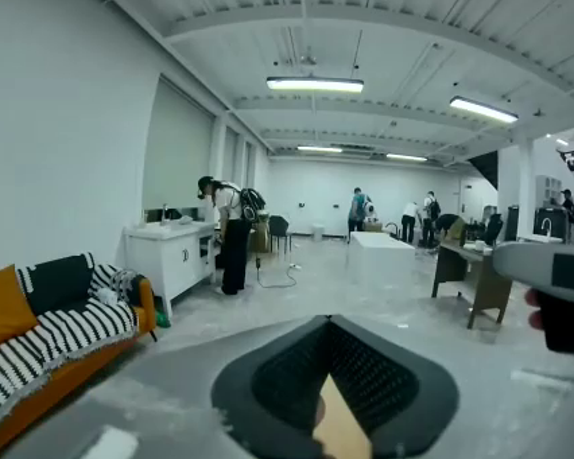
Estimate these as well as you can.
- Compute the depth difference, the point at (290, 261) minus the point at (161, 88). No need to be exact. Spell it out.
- One hundred seventy-seven centimetres
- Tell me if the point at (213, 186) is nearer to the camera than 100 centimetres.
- No
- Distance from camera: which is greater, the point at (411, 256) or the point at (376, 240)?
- The point at (376, 240)
